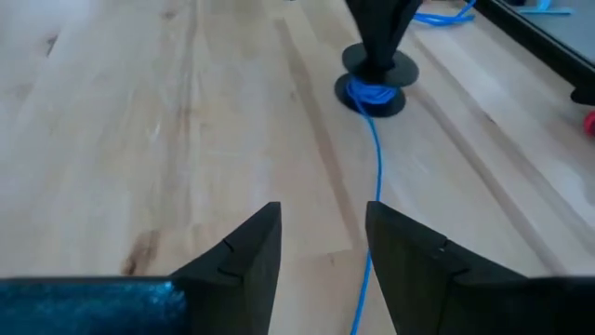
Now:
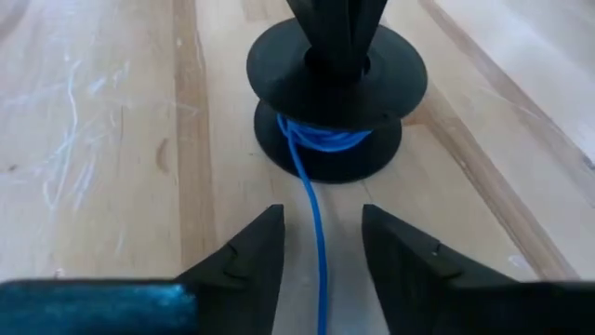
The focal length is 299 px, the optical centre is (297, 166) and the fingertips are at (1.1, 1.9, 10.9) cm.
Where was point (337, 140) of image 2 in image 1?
[378, 98]
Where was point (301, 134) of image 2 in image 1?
[361, 94]
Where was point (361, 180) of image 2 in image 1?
[390, 117]
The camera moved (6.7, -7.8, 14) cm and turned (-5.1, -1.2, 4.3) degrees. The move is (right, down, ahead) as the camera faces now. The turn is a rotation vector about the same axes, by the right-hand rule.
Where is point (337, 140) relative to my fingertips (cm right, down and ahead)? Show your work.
Same point in image 1: (378, 98)
Lens distortion: small
Without the rotation = (378, 98) rotated by (5.1, 1.2, -4.3) degrees = (380, 63)
Disparity in y = 63 - 140 = -77 px
Pixels from centre = 63 - 166 = -103 px
Depth = (focal length * move down - pixels from centre * move ahead) / disparity = (299 * (-7.8) - (-103) * 14) / (-77) = (-2332.2 - (-1442)) / (-77) = -890.2 / (-77) = 11.6 cm
Right of the camera = (x - centre x) * depth / focal length = (337 - 297) * 11.6 / 299 = 1.6 cm
Down from the camera = (y - centre y) * depth / focal length = (140 - 166) * 11.6 / 299 = -1.0 cm
From the fingertips = (right, down, depth) - fingertips = (1.6, -1.0, 11.6) - (1.1, 1.9, 10.9) = (0.5, -2.9, 0.7) cm
Between the fingers? no
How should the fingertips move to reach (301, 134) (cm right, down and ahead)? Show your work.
Same point in image 1: (361, 94)
Lens distortion: small
Without the rotation = (361, 94) rotated by (5.1, 1.2, -4.3) degrees = (363, 60)
Disparity in y = 60 - 134 = -74 px
Pixels from centre = 60 - 166 = -106 px
Depth = (focal length * move down - pixels from centre * move ahead) / disparity = (299 * (-7.8) - (-106) * 14) / (-74) = (-2332.2 - (-1484)) / (-74) = -848.2 / (-74) = 11.5 cm
Right of the camera = (x - centre x) * depth / focal length = (301 - 297) * 11.5 / 299 = 0.2 cm
Down from the camera = (y - centre y) * depth / focal length = (134 - 166) * 11.5 / 299 = -1.2 cm
From the fingertips = (right, down, depth) - fingertips = (0.2, -1.2, 11.5) - (1.1, 1.9, 10.9) = (-0.9, -3.1, 0.6) cm
Between the fingers? no
